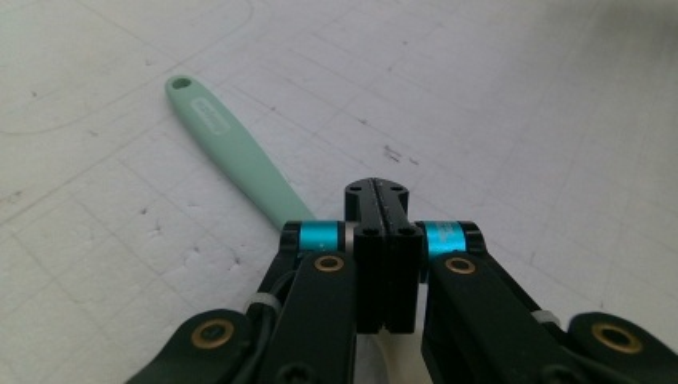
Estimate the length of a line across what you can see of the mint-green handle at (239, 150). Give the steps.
Real size ≈ 1.7 cm
Endpoints: (221, 167), (253, 138)
Size in pixels = sqrt((253 - 221)^2 + (167 - 138)^2) = 43 px
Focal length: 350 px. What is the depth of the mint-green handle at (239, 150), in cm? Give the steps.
Depth = focal length * real size / size in pixels = 350 * 1.7 / 43 = 13.8 cm
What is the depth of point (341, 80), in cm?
17.2
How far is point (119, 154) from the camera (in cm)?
13.6
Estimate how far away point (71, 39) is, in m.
0.176
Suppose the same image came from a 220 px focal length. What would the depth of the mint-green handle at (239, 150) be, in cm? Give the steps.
Depth = focal length * real size / size in pixels = 220 * 1.7 / 43 = 8.7 cm
